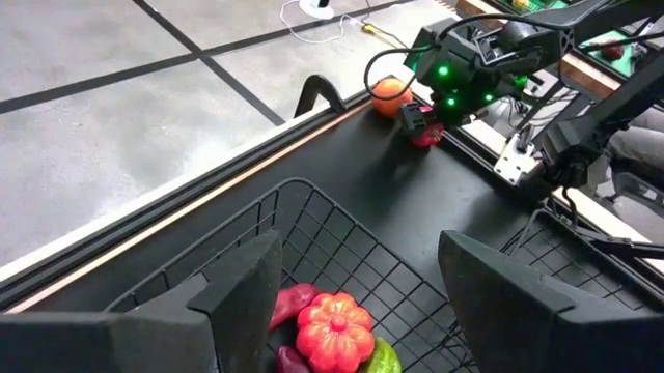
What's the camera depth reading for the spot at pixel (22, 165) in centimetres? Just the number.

126.3

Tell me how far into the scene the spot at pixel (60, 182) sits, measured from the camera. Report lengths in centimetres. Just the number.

126.3

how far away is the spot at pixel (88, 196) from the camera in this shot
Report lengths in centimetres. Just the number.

126.3

